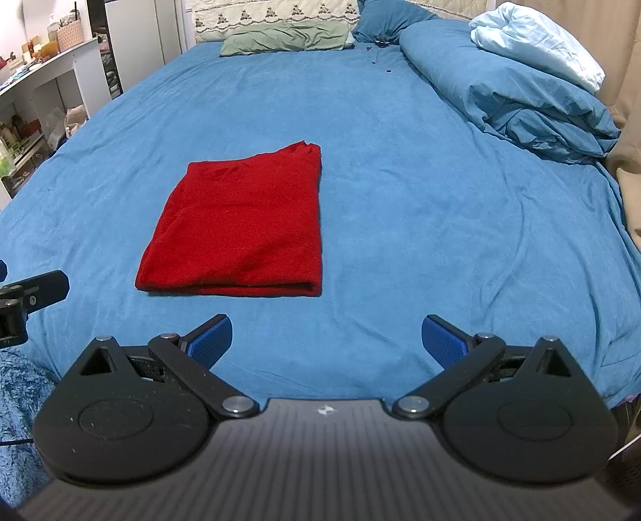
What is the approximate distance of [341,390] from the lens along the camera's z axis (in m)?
0.256

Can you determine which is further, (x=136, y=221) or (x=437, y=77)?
(x=437, y=77)

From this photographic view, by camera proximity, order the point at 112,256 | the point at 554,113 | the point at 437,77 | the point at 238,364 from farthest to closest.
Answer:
the point at 437,77 > the point at 554,113 > the point at 112,256 > the point at 238,364

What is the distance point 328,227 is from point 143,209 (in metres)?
0.320

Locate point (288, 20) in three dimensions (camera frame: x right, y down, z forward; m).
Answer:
(-0.209, -1.347, 1.305)

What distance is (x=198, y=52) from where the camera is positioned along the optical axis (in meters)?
1.318

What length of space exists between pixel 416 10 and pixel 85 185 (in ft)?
5.745

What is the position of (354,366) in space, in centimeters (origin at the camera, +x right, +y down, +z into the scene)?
(2.8, 10.7, 27.4)

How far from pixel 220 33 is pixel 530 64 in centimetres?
164.8

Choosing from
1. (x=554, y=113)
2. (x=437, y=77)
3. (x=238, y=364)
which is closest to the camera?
(x=238, y=364)

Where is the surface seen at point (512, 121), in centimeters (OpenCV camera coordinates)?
(43.4, -31.2, 54.2)

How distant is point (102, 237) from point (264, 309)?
32.2 cm

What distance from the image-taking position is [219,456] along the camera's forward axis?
0.144 ft

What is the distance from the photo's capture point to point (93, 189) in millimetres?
486

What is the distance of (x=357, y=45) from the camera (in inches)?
49.56

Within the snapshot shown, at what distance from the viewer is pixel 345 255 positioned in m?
0.378

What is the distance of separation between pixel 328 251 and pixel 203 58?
1446 millimetres

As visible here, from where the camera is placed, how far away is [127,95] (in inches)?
34.38

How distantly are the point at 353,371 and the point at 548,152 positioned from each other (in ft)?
2.247

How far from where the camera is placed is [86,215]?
16.96 inches

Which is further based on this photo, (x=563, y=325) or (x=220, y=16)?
(x=220, y=16)

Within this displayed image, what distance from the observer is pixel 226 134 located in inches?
24.56

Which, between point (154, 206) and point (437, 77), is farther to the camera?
point (437, 77)
